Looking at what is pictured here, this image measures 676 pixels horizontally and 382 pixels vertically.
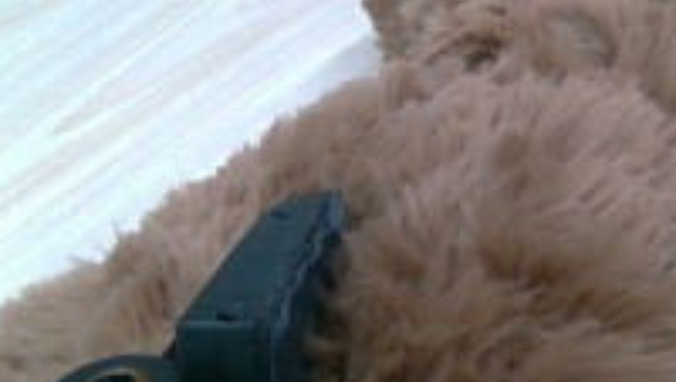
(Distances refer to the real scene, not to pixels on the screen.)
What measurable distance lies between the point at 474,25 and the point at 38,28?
18.6 cm

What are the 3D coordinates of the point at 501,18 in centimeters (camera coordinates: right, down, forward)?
(3.5, -3.7, 15.5)

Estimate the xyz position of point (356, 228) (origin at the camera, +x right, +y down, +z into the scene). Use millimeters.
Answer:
(3, 5, 103)

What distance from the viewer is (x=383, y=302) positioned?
9.1 cm

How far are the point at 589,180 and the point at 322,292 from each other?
39mm

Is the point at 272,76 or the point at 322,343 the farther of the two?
the point at 272,76

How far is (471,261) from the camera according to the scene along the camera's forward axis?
92 mm

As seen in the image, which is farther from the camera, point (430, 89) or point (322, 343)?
point (430, 89)

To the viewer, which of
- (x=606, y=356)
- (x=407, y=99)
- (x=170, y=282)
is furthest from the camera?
(x=407, y=99)

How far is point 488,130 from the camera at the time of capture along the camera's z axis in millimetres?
113

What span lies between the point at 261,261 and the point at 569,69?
7.3cm

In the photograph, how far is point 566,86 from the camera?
0.120 meters

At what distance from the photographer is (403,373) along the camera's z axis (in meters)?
0.085

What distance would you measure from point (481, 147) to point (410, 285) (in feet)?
0.091

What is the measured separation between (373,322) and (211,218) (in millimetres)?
39

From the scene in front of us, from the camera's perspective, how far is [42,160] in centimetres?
24.6

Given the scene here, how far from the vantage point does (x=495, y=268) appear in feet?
0.296

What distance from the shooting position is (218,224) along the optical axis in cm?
11.6

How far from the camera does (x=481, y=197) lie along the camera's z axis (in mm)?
98

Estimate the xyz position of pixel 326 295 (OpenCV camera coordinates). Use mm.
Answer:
(-1, 13, 94)

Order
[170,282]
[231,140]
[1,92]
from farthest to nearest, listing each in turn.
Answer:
[1,92] > [231,140] > [170,282]

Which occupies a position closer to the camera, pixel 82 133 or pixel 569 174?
pixel 569 174

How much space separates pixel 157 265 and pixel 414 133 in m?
0.044
